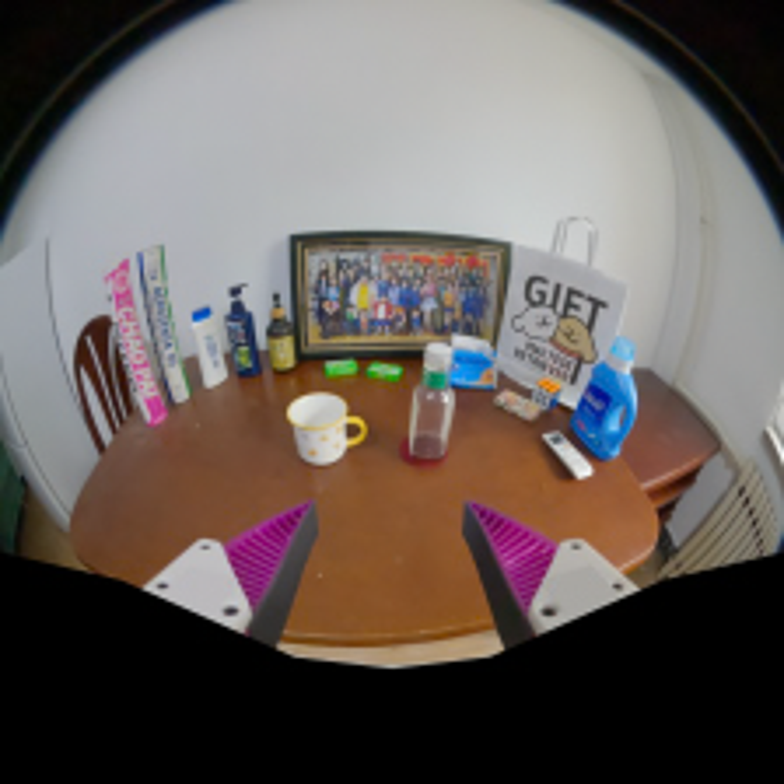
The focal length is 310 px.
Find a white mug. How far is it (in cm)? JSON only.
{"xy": [323, 428], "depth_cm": 45.7}
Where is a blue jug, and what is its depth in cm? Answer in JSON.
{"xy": [607, 400], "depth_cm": 49.6}
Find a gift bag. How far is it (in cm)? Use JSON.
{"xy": [565, 313], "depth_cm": 60.7}
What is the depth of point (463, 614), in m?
0.293
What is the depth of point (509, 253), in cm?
76.3
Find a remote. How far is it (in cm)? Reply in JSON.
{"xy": [568, 453], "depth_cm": 51.4}
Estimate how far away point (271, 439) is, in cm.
54.6
